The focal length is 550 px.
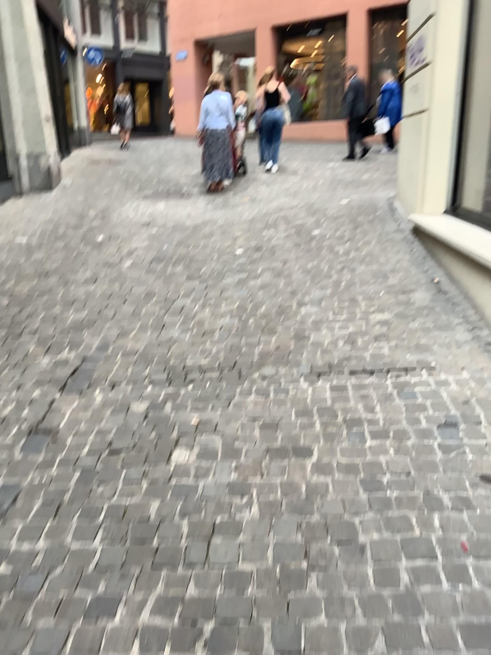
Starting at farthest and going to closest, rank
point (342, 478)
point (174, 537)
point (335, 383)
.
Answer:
point (335, 383) → point (342, 478) → point (174, 537)

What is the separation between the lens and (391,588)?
1.60m

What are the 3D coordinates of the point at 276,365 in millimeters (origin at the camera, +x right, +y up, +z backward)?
(172, -247, -2969)

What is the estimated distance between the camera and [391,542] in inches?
69.3

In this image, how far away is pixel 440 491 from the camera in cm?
196

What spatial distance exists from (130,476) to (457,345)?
1.91m

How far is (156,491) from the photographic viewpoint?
2.07m

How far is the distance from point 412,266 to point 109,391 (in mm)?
2652

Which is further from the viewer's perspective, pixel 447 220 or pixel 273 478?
pixel 447 220

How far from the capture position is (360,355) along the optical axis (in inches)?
119

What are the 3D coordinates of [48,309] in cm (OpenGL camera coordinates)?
(-142, 8, -396)

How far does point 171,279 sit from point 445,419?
256 cm

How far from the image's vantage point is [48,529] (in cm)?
190

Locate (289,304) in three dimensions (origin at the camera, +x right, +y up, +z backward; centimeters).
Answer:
(31, 11, -381)

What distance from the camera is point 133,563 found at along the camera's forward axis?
1.75 metres

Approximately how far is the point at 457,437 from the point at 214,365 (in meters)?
1.32

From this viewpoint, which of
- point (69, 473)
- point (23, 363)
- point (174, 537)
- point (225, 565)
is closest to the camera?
point (225, 565)

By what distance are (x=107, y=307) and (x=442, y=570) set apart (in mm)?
2918

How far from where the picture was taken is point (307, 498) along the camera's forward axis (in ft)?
6.49

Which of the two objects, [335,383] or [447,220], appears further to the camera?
[447,220]

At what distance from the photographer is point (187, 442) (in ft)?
7.75

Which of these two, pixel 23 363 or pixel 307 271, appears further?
pixel 307 271

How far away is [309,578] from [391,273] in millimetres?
2968
